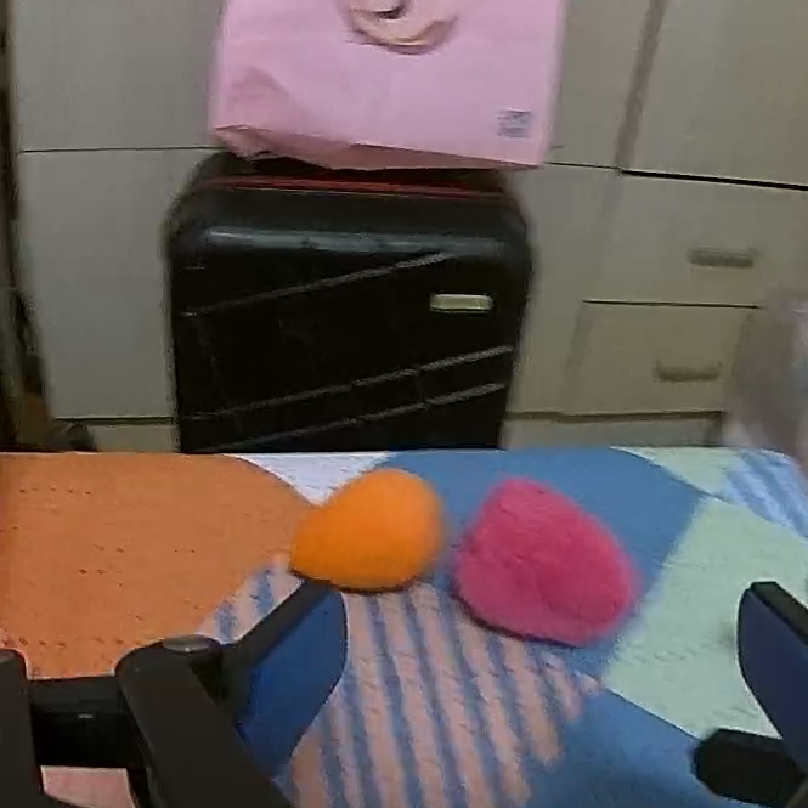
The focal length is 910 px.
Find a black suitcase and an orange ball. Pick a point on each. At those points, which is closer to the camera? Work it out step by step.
Black suitcase: pixel (350, 318), depth: about 82.1 cm
Orange ball: pixel (371, 534), depth: about 29.1 cm
Comparison: 29.1 < 82.1
Answer: orange ball
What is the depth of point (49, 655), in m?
0.252
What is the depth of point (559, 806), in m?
0.248
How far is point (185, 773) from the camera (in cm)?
7.2
